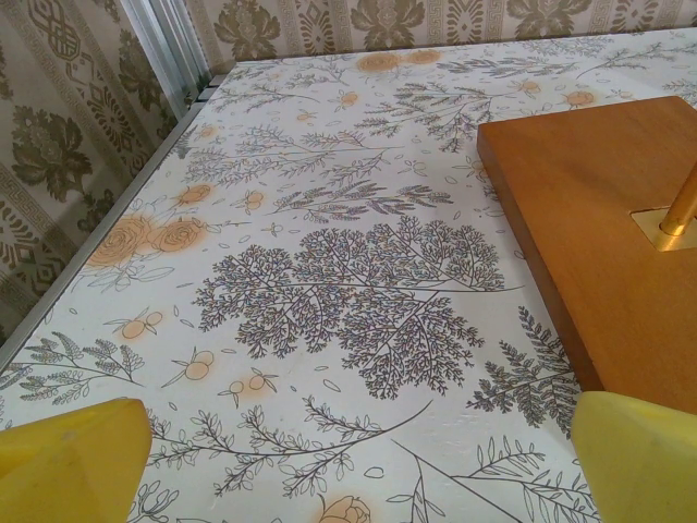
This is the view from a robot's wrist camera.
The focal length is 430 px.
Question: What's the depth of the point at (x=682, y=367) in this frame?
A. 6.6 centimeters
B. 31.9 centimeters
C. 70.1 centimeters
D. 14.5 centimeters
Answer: D.

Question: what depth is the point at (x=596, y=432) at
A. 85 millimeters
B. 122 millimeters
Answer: A.

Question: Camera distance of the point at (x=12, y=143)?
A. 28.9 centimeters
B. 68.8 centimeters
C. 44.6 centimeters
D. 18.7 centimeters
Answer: A.

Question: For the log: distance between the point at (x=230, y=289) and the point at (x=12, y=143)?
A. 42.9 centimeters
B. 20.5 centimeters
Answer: B.

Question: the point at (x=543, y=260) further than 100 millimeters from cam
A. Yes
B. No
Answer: A.

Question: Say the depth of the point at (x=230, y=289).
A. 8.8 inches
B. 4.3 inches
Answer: A.

